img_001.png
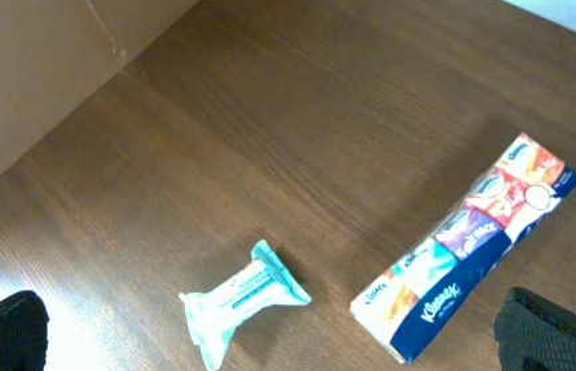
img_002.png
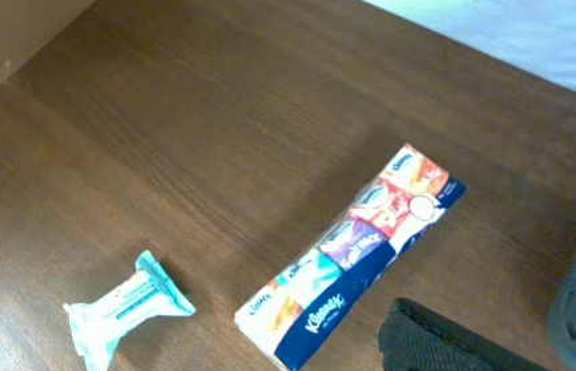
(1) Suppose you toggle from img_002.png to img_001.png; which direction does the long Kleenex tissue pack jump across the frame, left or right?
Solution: right
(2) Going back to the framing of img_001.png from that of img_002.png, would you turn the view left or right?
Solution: left
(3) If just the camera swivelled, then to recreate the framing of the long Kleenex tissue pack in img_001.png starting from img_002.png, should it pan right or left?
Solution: left
